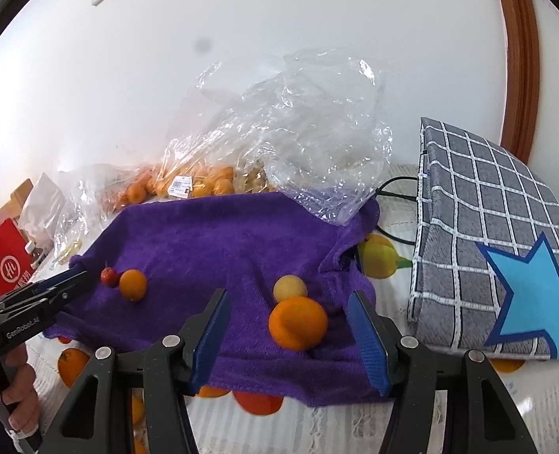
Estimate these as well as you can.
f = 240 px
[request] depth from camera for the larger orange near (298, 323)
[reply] From where the picture was taken, the larger orange near (298, 323) is about 14.8 cm away.
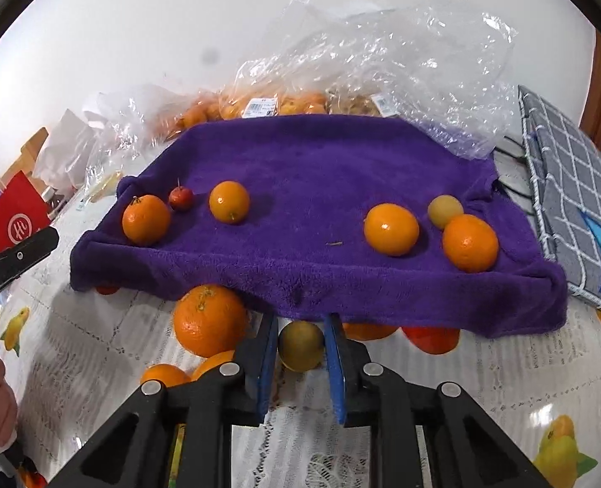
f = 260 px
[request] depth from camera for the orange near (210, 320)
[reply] From where the picture was taken, the orange near (210, 320) is about 11.6 cm away.
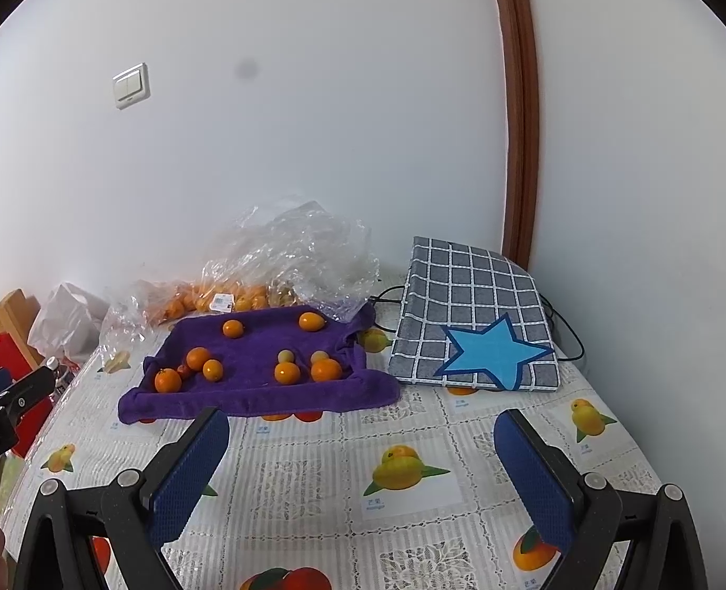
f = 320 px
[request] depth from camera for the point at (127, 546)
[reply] From where the picture was taken, the point at (127, 546) is about 3.7 cm away.
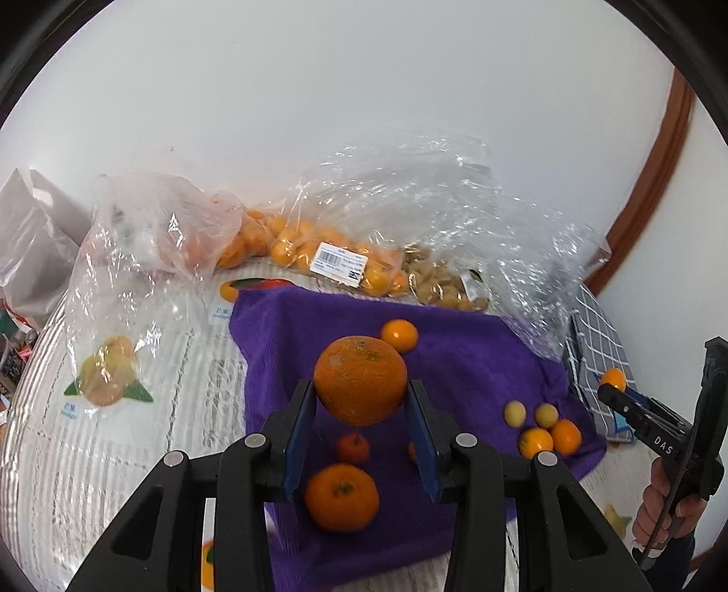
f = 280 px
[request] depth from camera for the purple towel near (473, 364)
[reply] From where the picture was taken, the purple towel near (473, 364) is about 28.0 cm away.
